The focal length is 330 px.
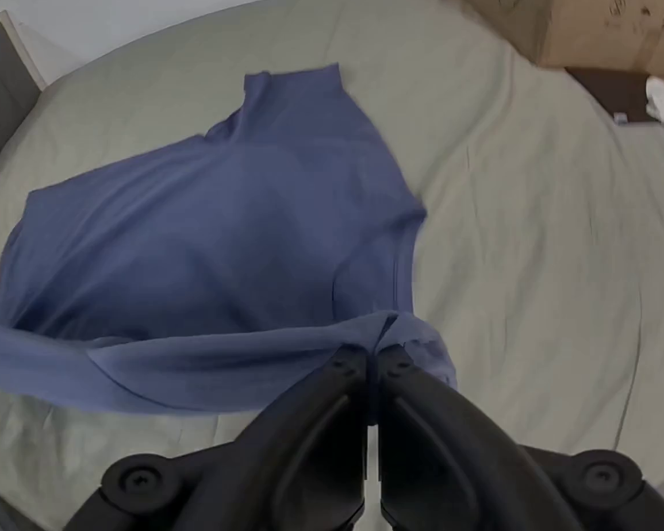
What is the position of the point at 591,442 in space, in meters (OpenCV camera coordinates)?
(0.208, 0.163, 0.194)

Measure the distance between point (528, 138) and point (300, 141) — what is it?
29.5cm

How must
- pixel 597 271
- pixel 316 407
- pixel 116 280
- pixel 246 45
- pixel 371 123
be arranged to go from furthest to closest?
1. pixel 246 45
2. pixel 371 123
3. pixel 116 280
4. pixel 597 271
5. pixel 316 407

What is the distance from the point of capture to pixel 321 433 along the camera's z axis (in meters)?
0.07

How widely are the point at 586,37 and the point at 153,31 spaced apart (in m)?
1.20

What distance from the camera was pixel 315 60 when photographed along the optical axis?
0.49 m

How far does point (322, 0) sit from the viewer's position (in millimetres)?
652

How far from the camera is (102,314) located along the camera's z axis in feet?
1.03

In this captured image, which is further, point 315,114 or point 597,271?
point 315,114

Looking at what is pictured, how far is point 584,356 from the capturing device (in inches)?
8.98

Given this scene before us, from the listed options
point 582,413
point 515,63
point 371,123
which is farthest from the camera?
point 515,63

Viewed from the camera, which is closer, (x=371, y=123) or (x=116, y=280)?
(x=116, y=280)

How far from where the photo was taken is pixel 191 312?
0.30 meters

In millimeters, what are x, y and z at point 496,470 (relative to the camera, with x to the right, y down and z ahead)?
(29, 41, 50)

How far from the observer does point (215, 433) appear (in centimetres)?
25.1

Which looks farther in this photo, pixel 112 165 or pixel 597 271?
pixel 112 165

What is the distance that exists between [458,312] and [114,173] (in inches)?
20.02

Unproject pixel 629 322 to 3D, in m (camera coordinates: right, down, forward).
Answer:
(0.282, 0.071, 0.227)

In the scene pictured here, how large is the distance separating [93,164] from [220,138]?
266 millimetres

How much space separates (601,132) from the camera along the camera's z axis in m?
0.33

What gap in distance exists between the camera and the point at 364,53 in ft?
1.57

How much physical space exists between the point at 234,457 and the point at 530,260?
305 mm

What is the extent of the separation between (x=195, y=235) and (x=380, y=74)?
1.181 feet
